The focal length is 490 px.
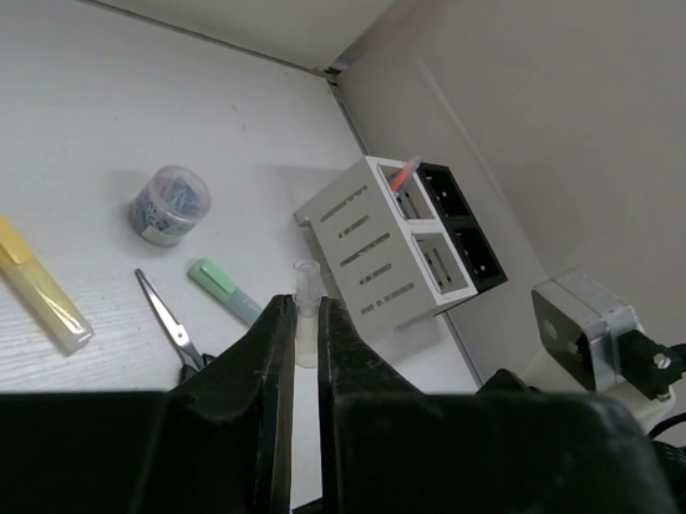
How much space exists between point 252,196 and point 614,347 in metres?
0.457

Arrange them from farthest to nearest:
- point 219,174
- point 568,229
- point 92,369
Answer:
point 568,229, point 219,174, point 92,369

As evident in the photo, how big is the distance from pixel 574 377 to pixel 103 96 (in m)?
0.499

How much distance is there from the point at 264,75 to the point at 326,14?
5.59 inches

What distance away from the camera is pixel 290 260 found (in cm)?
58.0

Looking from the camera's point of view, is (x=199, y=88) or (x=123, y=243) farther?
(x=199, y=88)

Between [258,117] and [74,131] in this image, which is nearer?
[74,131]

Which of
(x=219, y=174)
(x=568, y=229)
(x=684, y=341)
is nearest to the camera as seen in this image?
(x=219, y=174)

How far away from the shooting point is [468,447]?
3.2cm

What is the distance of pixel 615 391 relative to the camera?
209 mm

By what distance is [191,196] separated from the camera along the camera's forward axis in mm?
454

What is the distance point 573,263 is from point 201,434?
0.785 meters

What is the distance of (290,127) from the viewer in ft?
2.360

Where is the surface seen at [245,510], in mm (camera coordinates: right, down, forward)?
(-13, 34, 64)

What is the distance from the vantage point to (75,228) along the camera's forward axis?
406 mm

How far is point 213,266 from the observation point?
470 mm

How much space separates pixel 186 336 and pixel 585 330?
1.089ft

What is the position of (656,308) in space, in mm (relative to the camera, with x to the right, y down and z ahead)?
(431, 70, 677)

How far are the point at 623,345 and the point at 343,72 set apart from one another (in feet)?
2.836

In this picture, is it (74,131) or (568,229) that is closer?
(74,131)

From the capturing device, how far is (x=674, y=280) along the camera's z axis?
0.662 metres

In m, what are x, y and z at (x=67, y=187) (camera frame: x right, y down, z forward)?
(-0.242, -0.061, 0.418)

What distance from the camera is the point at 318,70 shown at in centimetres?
88.3
